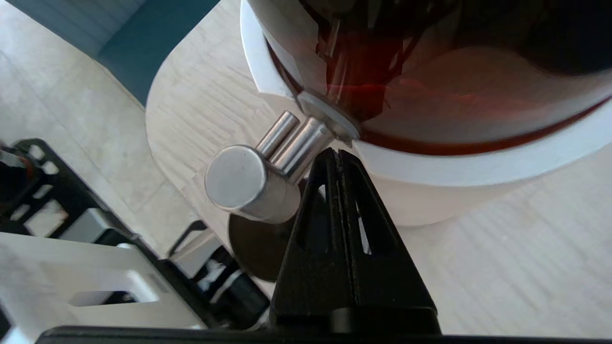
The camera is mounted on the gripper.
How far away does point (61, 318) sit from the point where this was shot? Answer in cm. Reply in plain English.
Somewhere near 26.0 centimetres.
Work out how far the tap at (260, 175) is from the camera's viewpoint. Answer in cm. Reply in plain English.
Maybe 11.2 centimetres.
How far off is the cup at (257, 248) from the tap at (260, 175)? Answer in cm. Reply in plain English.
I'd say 11.3 centimetres.
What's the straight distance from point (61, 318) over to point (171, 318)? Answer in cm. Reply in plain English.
approx 15.1 centimetres
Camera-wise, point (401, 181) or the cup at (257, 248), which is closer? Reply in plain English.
Point (401, 181) is in front.
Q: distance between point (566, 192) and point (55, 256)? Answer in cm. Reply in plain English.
My estimate is 54.5 centimetres.
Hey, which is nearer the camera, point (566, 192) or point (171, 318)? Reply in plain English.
Pretty sure it's point (566, 192).
